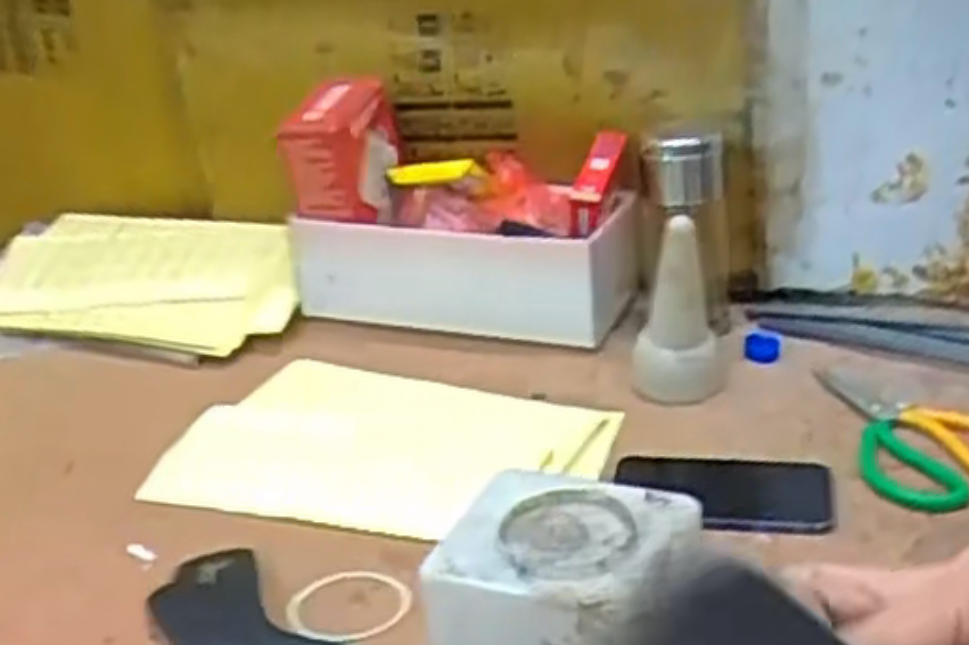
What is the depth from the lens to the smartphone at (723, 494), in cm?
80.0
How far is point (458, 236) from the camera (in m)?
0.962
